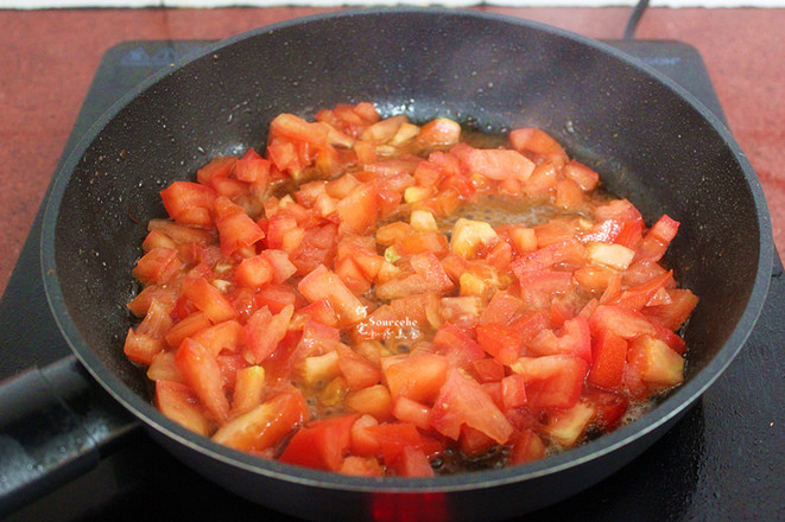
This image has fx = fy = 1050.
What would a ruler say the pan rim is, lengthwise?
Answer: ~270 mm
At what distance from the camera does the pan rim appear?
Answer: ~377 mm
